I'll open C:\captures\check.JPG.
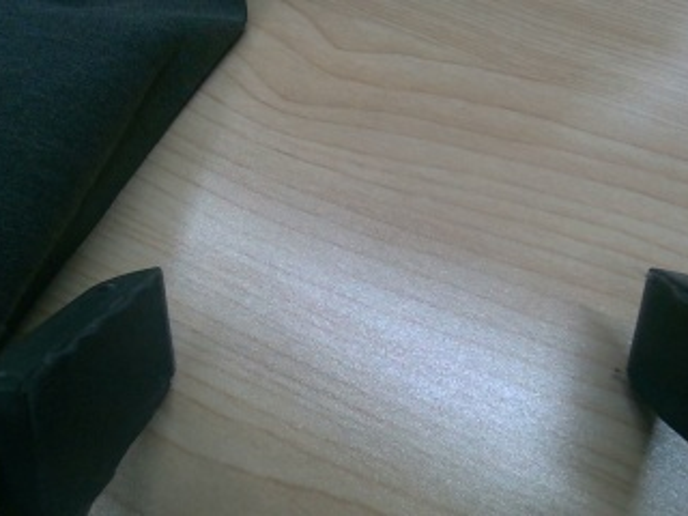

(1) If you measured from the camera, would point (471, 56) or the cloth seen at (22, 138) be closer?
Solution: The cloth seen at (22, 138)
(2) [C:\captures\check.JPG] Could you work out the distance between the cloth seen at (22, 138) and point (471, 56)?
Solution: 11.5cm
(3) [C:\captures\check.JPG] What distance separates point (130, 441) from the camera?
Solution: 7.2cm
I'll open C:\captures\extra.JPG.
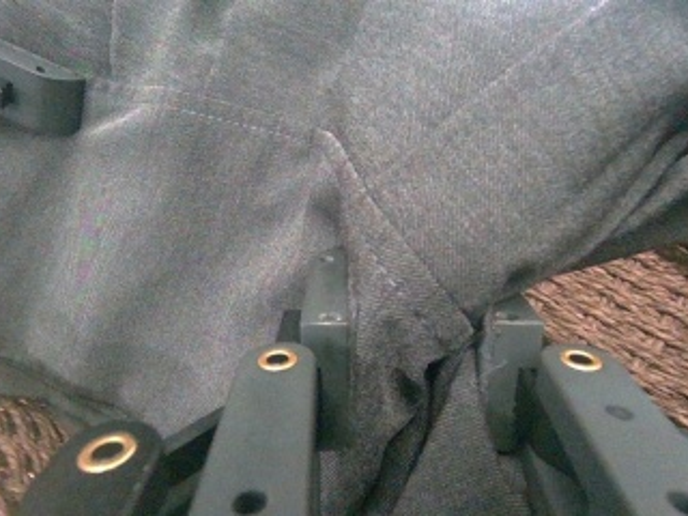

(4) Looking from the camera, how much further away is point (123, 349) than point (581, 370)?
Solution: 8.7cm
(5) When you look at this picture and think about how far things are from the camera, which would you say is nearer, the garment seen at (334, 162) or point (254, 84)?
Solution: The garment seen at (334, 162)
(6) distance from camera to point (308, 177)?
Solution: 11.5cm
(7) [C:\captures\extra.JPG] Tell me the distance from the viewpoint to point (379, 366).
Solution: 8.3cm
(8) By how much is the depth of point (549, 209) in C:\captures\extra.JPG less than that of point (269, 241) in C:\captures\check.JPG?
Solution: 3.0cm
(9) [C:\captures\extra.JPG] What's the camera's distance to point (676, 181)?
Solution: 7.9cm
